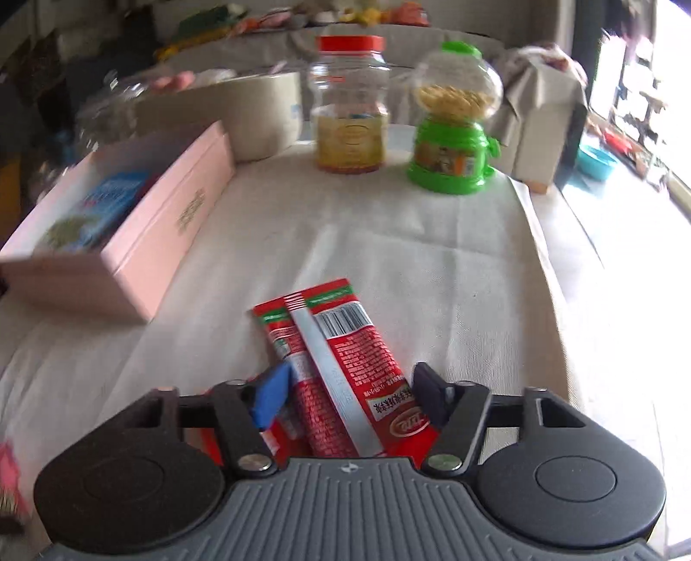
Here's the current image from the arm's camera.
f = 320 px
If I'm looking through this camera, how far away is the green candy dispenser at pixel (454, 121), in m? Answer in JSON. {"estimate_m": 0.267}
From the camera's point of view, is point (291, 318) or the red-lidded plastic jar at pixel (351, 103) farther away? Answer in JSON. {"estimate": "red-lidded plastic jar at pixel (351, 103)"}
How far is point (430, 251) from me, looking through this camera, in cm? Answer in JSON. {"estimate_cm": 23.9}
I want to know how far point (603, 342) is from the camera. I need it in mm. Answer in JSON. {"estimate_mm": 800}
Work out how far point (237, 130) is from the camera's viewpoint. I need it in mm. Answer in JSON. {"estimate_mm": 319}
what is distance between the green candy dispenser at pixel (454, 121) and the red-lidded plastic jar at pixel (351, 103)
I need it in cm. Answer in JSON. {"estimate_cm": 10.3}
